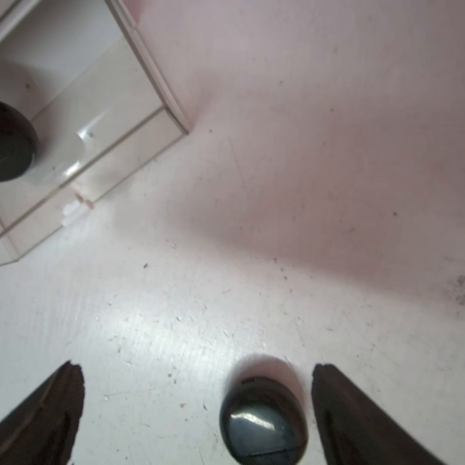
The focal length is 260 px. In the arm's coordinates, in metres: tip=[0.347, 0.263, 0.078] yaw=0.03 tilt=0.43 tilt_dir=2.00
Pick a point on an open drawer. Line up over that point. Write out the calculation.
Open drawer: pixel (132, 148)
Spot straight below the gripper: (224, 314)
Gap right in the picture ≈ -0.058 m
Gap up in the picture ≈ 0.094 m
Picture right, in the arm's axes = (cos(yaw), sin(yaw)) = (cos(0.03), sin(0.03)) = (1.000, 0.030)
Picture up, in the arm's axes = (-sin(yaw), cos(yaw)) = (-0.030, 1.000)
Move = gap right * picture right + gap up * picture up = -0.058 * (1.000, 0.030) + 0.094 * (-0.030, 1.000) = (-0.061, 0.092) m
New position = tip + move = (0.347, 0.263) + (-0.061, 0.092) = (0.286, 0.355) m
Distance to move = sqrt((-0.061)^2 + 0.092^2) = 0.110 m
Already lined up (within 0.02 m)? 0.110 >= 0.02, so no
